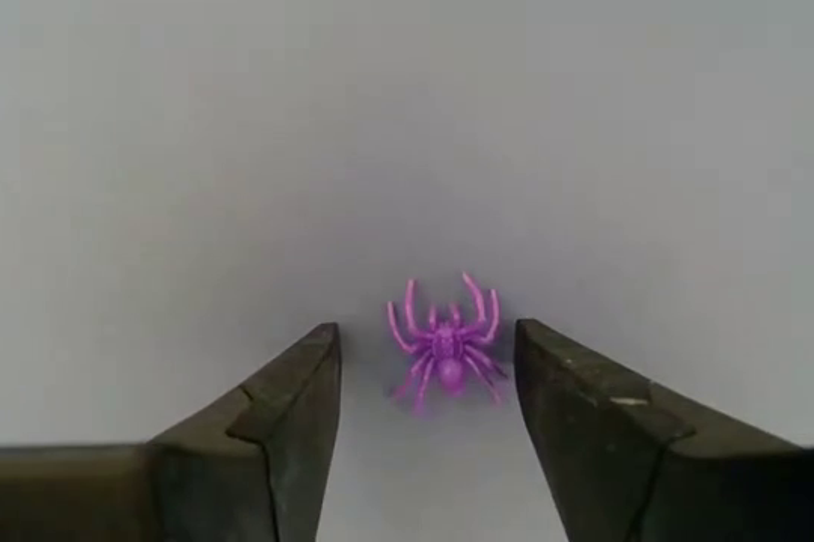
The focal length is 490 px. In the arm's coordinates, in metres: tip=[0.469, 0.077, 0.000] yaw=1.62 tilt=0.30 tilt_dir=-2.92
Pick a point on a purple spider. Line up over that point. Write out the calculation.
Purple spider: at (443, 345)
Where the gripper would land: (427, 353)
Gap right in the picture ≈ 0.003 m
Gap up in the picture ≈ 0.002 m
Picture right, in the arm's axes = (cos(yaw), sin(yaw)) = (cos(1.62), sin(1.62)) = (-0.049, 0.999)
Picture up, in the arm's axes = (-sin(yaw), cos(yaw)) = (-0.999, -0.049)
Move = gap right × picture right + gap up × picture up = 0.003 × (-0.049, 0.999) + 0.002 × (-0.999, -0.049) = (-0.002, 0.003) m
Goal = tip + move = (0.469, 0.077) + (-0.002, 0.003) = (0.467, 0.080) m
Length of the move = √((-0.002)² + 0.003²) = 0.004 m
Lined up to begin with (within 0.02 m)? 0.004 < 0.02, so yes
